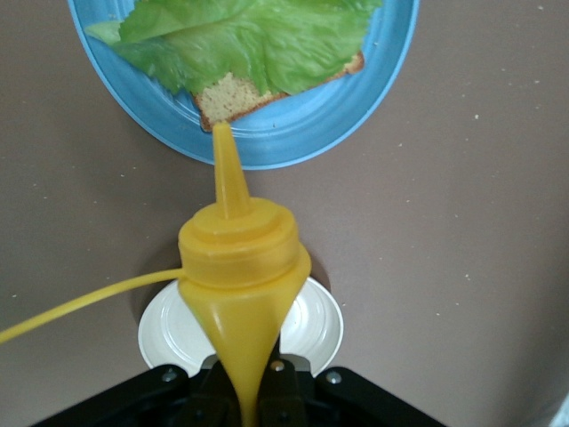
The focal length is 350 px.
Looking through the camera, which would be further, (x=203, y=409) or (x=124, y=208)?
(x=124, y=208)

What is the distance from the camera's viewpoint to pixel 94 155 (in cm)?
26.0

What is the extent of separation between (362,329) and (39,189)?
33.7cm

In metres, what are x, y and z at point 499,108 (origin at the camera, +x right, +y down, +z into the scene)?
(0.172, -0.087, 0.276)

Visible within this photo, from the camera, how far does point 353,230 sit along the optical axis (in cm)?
31.9

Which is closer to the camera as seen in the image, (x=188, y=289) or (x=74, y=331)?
(x=188, y=289)

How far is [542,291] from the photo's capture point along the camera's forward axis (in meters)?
0.386

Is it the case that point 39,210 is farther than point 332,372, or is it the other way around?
point 39,210

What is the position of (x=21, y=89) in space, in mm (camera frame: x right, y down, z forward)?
(-181, -86, 234)

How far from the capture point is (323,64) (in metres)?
0.222

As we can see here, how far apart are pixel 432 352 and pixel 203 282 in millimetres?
394

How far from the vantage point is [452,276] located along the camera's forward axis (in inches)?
14.16

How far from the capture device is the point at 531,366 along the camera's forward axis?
0.454 meters

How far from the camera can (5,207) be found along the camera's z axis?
0.894 feet

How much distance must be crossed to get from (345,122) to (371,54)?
0.153ft

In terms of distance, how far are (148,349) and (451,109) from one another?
351 mm

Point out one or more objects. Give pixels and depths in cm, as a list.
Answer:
- mustard squeeze bottle (241, 267): 11.3 cm

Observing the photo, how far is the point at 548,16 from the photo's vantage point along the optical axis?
0.247 metres
